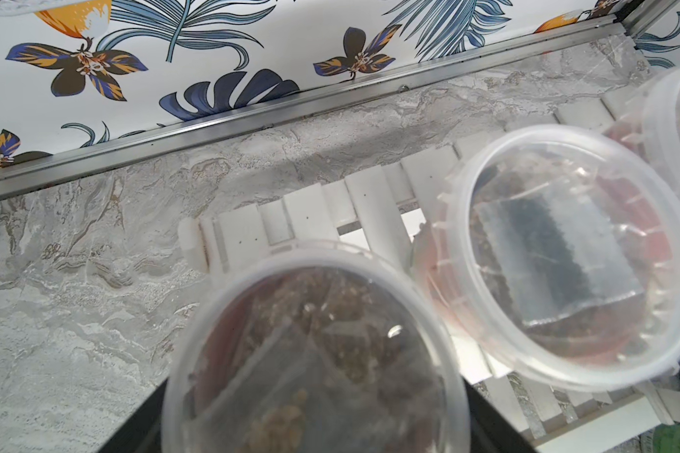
Query: Relative to the gripper's current aim, how far over and up or down is the container at (559,257)?
a) 6.9cm left, 3.3cm up b) 6.9cm left, 3.3cm down c) 6.9cm right, 3.3cm up d) 6.9cm right, 3.3cm down
Result: c
Query: how far till the fingertips are even with the container at (559,257)
Report lengths in centimetres.
Result: 1.5cm
